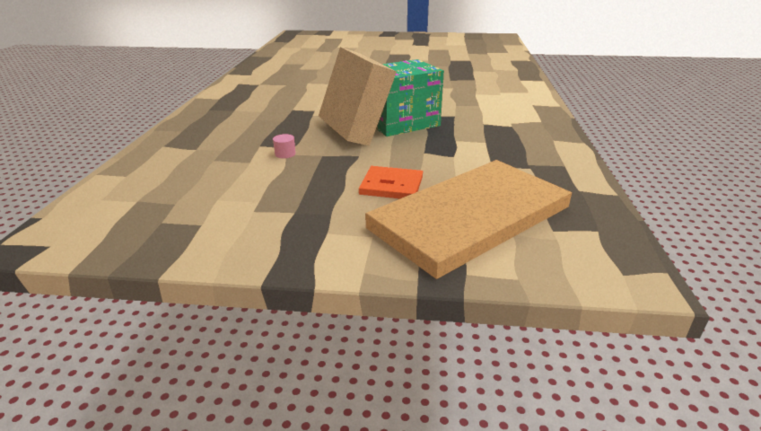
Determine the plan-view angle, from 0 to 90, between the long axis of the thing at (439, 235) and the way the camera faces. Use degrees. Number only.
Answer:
52
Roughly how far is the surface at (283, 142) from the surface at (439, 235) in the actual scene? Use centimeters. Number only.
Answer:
30.7
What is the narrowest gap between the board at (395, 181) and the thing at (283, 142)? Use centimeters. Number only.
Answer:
12.6
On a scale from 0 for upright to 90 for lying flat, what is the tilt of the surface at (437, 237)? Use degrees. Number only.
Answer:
90
